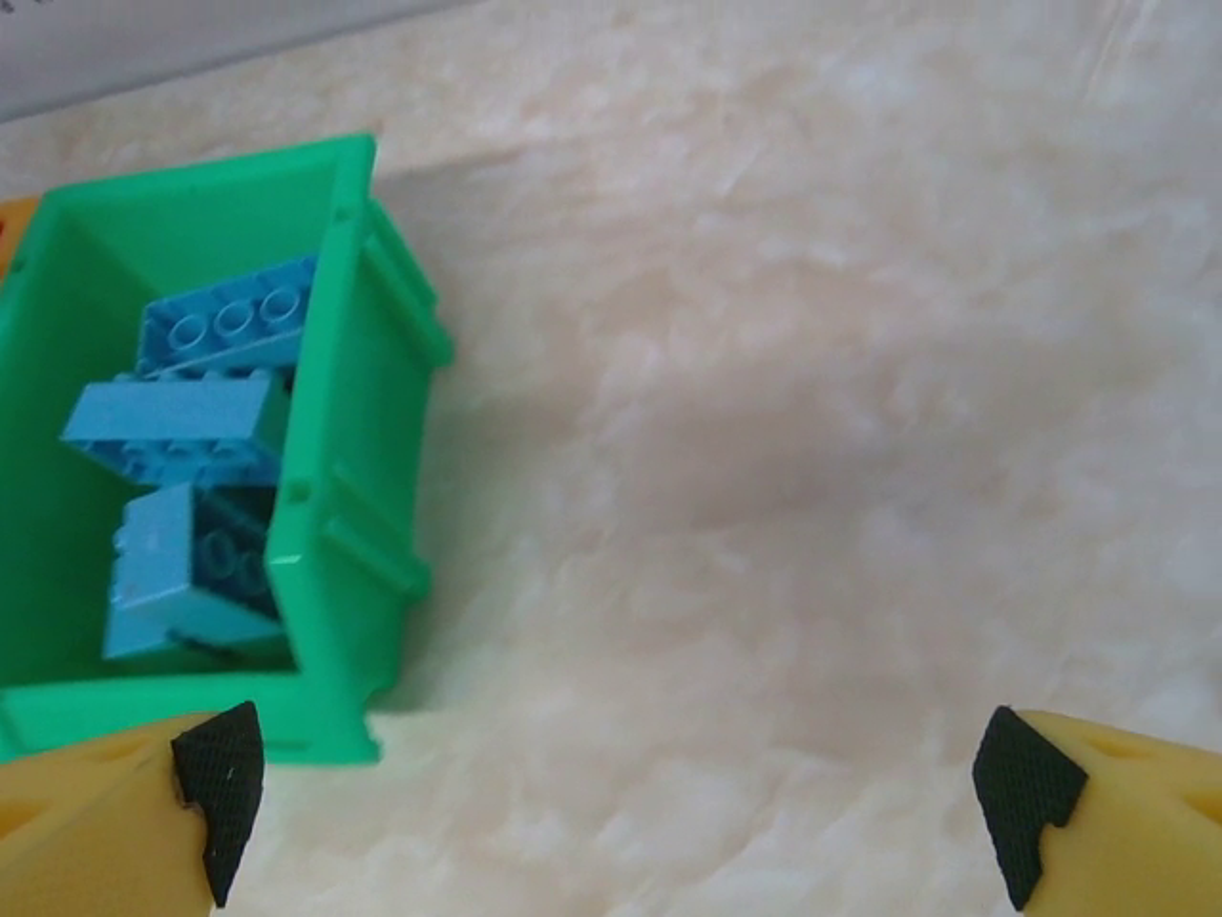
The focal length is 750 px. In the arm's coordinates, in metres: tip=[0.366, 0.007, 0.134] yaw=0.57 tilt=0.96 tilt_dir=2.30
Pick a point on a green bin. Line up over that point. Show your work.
Green bin: pixel (117, 243)
Spot straight below the gripper: (712, 814)
Error right in the picture ≈ -0.182 m
Error up in the picture ≈ 0.172 m
Picture right, in the arm's axes = (cos(yaw), sin(yaw)) = (cos(0.57), sin(0.57)) = (0.842, 0.540)
Picture up, in the arm's axes = (-sin(yaw), cos(yaw)) = (-0.540, 0.842)
Move = error right × picture right + error up × picture up = -0.182 × (0.842, 0.540) + 0.172 × (-0.540, 0.842) = (-0.246, 0.047) m
New position = tip + move = (0.366, 0.007) + (-0.246, 0.047) = (0.120, 0.054) m
Length of the move = √((-0.246)² + 0.047²) = 0.250 m
Lined up before the move (within 0.02 m)? 0.250 ≥ 0.02, so no
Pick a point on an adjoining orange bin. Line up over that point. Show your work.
Adjoining orange bin: pixel (14, 211)
Spot straight below the gripper: (712, 814)
Error right in the picture ≈ -0.213 m
Error up in the picture ≈ 0.181 m
Picture right, in the arm's axes = (cos(yaw), sin(yaw)) = (cos(0.57), sin(0.57)) = (0.842, 0.540)
Picture up, in the arm's axes = (-sin(yaw), cos(yaw)) = (-0.540, 0.842)
Move = error right × picture right + error up × picture up = -0.213 × (0.842, 0.540) + 0.181 × (-0.540, 0.842) = (-0.277, 0.037) m
New position = tip + move = (0.366, 0.007) + (-0.277, 0.037) = (0.089, 0.044) m
Length of the move = √((-0.277)² + 0.037²) = 0.279 m
Lined up before the move (within 0.02 m)? 0.279 ≥ 0.02, so no
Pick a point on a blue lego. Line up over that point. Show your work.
Blue lego: pixel (188, 587)
Spot straight below the gripper: (712, 814)
Error right in the picture ≈ -0.120 m
Error up in the picture ≈ 0.048 m
Picture right, in the arm's axes = (cos(yaw), sin(yaw)) = (cos(0.57), sin(0.57)) = (0.842, 0.540)
Picture up, in the arm's axes = (-sin(yaw), cos(yaw)) = (-0.540, 0.842)
Move = error right × picture right + error up × picture up = -0.120 × (0.842, 0.540) + 0.048 × (-0.540, 0.842) = (-0.127, -0.024) m
New position = tip + move = (0.366, 0.007) + (-0.127, -0.024) = (0.239, -0.017) m
Length of the move = √((-0.127)² + (-0.024)²) = 0.129 m
Lined up before the move (within 0.02 m)? 0.129 ≥ 0.02, so no
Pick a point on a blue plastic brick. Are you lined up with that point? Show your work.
Blue plastic brick: pixel (210, 430)
Spot straight below the gripper: (712, 814)
Error right in the picture ≈ -0.125 m
Error up in the picture ≈ 0.093 m
Picture right, in the arm's axes = (cos(yaw), sin(yaw)) = (cos(0.57), sin(0.57)) = (0.842, 0.540)
Picture up, in the arm's axes = (-sin(yaw), cos(yaw)) = (-0.540, 0.842)
Move = error right × picture right + error up × picture up = -0.125 × (0.842, 0.540) + 0.093 × (-0.540, 0.842) = (-0.155, 0.011) m
New position = tip + move = (0.366, 0.007) + (-0.155, 0.011) = (0.211, 0.018) m
Length of the move = √((-0.155)² + 0.011²) = 0.155 m
Lined up (within 0.02 m)? 0.155 ≥ 0.02, so no
